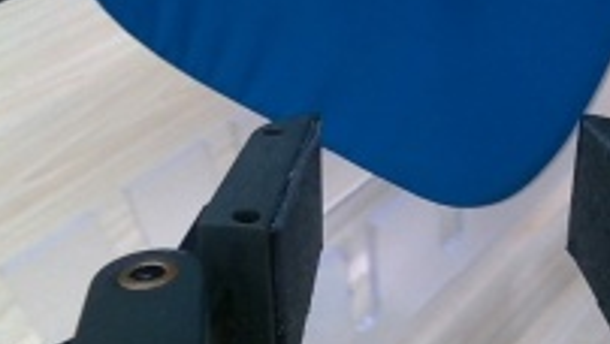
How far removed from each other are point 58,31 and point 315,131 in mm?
339

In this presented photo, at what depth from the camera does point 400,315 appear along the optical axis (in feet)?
0.731

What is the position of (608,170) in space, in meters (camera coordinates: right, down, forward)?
(0.044, 0.000, 0.091)

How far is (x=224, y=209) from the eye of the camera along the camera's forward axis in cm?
8.3

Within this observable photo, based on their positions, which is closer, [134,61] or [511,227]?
[511,227]

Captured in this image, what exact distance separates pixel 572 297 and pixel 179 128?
0.197m

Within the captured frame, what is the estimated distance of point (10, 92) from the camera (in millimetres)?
370

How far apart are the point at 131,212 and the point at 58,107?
15.9cm

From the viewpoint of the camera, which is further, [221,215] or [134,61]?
[134,61]

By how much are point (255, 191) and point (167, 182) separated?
0.137m

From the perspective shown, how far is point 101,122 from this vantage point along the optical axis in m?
0.339

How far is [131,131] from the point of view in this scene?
33.1cm

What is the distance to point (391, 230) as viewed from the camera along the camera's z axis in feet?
0.658

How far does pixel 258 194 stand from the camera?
0.086 m

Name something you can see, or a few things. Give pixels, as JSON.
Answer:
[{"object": "clear stand", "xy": [176, 200]}]

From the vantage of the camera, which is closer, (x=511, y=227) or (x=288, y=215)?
(x=288, y=215)

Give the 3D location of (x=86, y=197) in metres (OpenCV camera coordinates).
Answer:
(-0.094, 0.011, 0.304)

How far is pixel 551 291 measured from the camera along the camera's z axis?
0.749 ft
